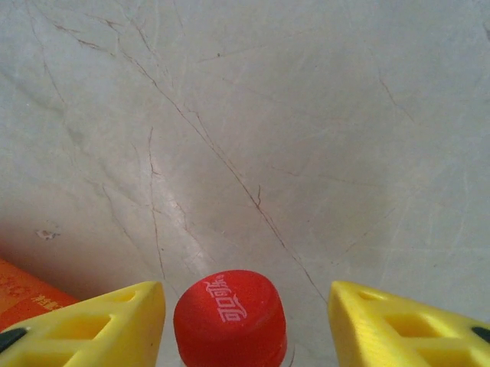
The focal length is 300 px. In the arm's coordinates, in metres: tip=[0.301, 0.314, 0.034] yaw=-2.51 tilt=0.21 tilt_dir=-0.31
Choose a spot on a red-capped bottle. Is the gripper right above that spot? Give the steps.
Red-capped bottle: pixel (230, 315)
Spot straight below the gripper: (246, 297)
Gap right in the picture: about -0.003 m
Gap up in the picture: about 0.002 m
Picture right, in the arm's axes = (cos(yaw), sin(yaw)) = (cos(-2.51), sin(-2.51)) = (-0.807, -0.590)
Picture up, in the arm's axes = (-sin(yaw), cos(yaw)) = (0.590, -0.807)
Move = gap right * picture right + gap up * picture up = -0.003 * (-0.807, -0.590) + 0.002 * (0.590, -0.807) = (0.004, 0.000) m
Target = tip + move = (0.301, 0.314) + (0.004, 0.000) = (0.305, 0.314) m
Distance to move = sqrt(0.004^2 + 0.000^2) = 0.004 m
Lined up (within 0.02 m)? 0.004 < 0.02, so yes
